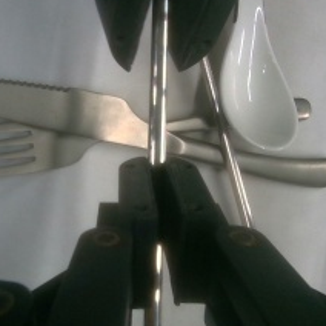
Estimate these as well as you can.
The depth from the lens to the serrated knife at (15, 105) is 13 centimeters.
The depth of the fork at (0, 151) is 14 centimeters.
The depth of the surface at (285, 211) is 20 centimeters.
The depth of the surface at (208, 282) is 8 centimeters.
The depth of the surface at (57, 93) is 14 centimeters.
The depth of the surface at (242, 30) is 18 centimeters.
